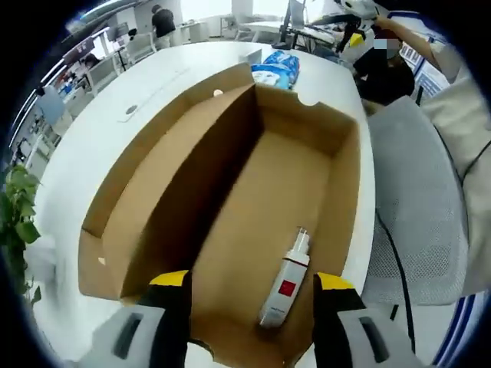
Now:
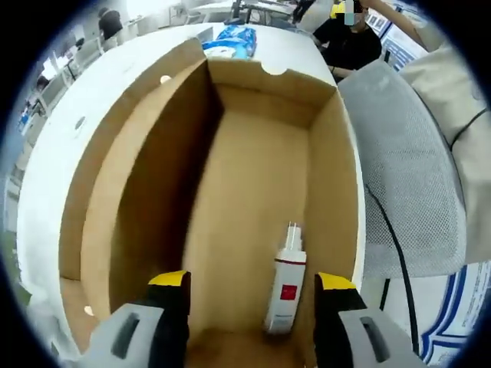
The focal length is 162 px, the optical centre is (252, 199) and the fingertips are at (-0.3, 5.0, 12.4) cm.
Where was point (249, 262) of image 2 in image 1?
[259, 257]
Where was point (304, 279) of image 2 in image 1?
[304, 279]
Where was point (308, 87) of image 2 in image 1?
[334, 120]
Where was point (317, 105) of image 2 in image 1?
[342, 137]
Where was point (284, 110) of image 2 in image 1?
[313, 137]
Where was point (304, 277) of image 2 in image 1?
[304, 278]
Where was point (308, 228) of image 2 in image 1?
[316, 238]
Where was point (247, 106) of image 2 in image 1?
[283, 128]
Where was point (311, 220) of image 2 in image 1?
[319, 231]
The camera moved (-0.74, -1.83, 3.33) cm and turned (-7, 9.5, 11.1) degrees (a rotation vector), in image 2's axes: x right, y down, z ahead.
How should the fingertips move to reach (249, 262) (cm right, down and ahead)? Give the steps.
Same point in image 1: (259, 257)
Lens distortion: small
Corrected for the turn = (259, 257) rotated by (7, -9.5, -11.1) degrees = (241, 236)
Shift in y = 236 - 262 = -26 px
Pixels from centre = 236 - 199 = 37 px
Depth = (focal length * move down - pixels from centre * move ahead) / shift = (162 * (-1.83) - 37 * 3.33) / (-26) = (-296.46 - 123.21) / (-26) = -419.67 / (-26) = 16.1 cm
Right of the camera ≈ -0.4 cm
Down from the camera ≈ 6.5 cm
From the fingertips = (right, down, depth) - fingertips = (-0.4, 6.5, 16.1) - (-0.3, 5.0, 12.4) = (-0.1, 1.5, 3.7) cm
Between the fingers? no
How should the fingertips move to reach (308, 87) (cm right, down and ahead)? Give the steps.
Same point in image 1: (334, 120)
Lens distortion: too large to triangulate
Depth by eye ≈ 14.3 cm
Right of the camera ≈ 6.2 cm
Down from the camera ≈ -12.7 cm
From the fingertips = (right, down, depth) - fingertips = (6.2, -12.7, 14.3) - (-0.3, 5.0, 12.4) = (6.5, -17.7, 1.9) cm
Between the fingers? no
